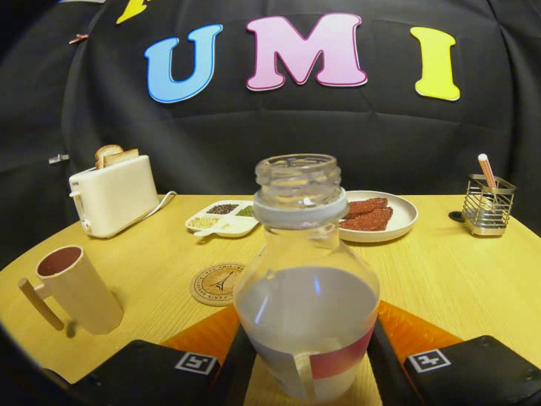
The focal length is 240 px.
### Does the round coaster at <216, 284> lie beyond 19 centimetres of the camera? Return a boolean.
True

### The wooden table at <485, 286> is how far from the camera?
Estimated at 18.8 centimetres.

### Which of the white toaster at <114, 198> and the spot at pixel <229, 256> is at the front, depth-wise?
The closer one is the spot at pixel <229, 256>.

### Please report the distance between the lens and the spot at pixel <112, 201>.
I'd say 45.9 centimetres.

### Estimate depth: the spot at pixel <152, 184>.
Looks like 58.8 centimetres.

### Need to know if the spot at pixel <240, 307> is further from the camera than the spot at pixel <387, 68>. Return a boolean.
False

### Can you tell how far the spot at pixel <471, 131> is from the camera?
The camera is 52.0 centimetres from the spot at pixel <471, 131>.

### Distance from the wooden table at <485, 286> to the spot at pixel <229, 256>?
Just about 35.2 centimetres.

